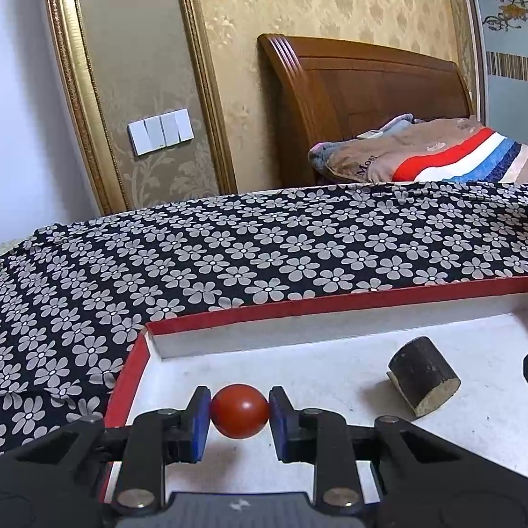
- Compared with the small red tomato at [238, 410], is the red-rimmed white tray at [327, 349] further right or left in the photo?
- right
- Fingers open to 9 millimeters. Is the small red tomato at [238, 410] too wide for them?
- yes
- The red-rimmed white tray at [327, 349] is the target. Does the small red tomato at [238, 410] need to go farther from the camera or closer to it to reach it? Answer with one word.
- farther
